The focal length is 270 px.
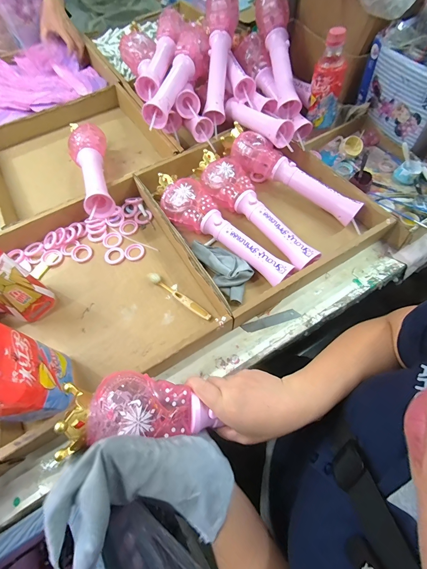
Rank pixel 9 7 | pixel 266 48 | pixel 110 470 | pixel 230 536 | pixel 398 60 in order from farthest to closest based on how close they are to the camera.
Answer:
1. pixel 9 7
2. pixel 266 48
3. pixel 398 60
4. pixel 230 536
5. pixel 110 470

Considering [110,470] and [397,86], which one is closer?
[110,470]

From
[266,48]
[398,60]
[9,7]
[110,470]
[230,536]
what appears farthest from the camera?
[9,7]

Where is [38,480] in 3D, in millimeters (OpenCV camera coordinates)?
(-235, 265, 364)

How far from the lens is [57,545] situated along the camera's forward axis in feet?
0.817

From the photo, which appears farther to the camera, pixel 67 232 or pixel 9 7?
pixel 9 7

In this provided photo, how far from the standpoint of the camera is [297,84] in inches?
24.24

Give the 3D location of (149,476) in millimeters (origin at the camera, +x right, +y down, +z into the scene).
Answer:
(-58, 174, 244)

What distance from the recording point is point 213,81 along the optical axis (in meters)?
0.580

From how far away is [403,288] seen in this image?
0.835 meters

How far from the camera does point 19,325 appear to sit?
466 mm

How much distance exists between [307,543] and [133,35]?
3.169 feet

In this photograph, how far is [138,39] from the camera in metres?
0.633

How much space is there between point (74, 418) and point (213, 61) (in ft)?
2.324

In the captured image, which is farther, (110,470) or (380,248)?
(380,248)

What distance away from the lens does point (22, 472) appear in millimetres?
370

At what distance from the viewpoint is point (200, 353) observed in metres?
0.437

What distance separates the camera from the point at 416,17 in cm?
51.3

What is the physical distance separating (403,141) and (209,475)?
703 millimetres

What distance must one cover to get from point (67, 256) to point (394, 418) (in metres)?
0.555

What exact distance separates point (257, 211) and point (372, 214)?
0.214m

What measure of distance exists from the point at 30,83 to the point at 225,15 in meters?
0.552

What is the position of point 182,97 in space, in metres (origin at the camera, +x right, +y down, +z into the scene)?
(-0.064, -0.387, 0.559)
